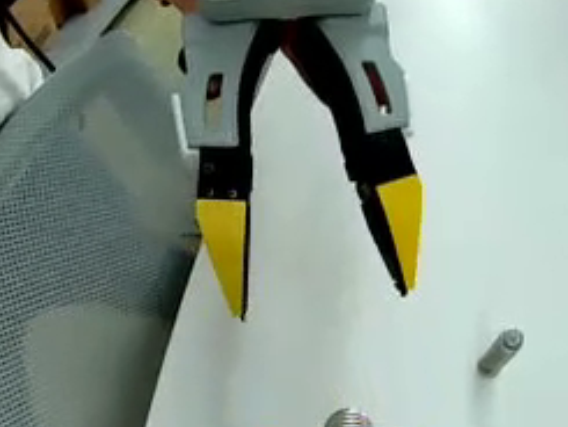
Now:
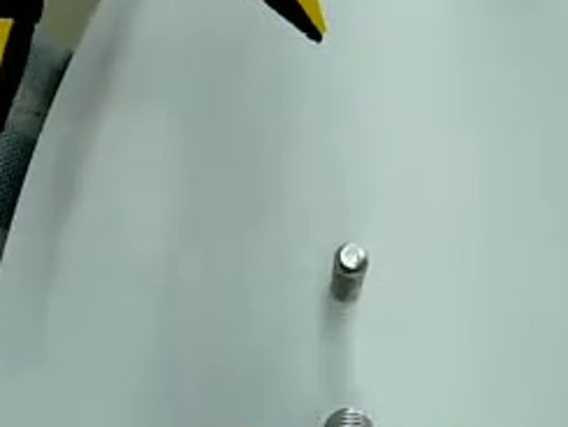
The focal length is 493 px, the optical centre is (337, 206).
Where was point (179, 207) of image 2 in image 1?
[335, 301]
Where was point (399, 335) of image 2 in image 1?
[520, 406]
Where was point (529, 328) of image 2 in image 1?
out of view
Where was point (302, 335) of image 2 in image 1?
[443, 407]
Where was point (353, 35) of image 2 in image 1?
[469, 161]
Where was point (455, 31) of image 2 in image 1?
[549, 157]
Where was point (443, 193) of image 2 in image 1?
[549, 293]
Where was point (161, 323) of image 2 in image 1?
[320, 397]
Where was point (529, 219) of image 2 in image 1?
out of view
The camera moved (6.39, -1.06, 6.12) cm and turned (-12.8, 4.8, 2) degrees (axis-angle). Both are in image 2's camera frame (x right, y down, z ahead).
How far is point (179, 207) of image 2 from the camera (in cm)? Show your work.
Same point in image 1: (335, 301)
Lens distortion: too large to triangulate
Depth by eye ≈ 28.1 cm
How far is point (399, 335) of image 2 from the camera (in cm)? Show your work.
Same point in image 1: (520, 406)
Lens distortion: too large to triangulate
Depth by eye ≈ 25.8 cm
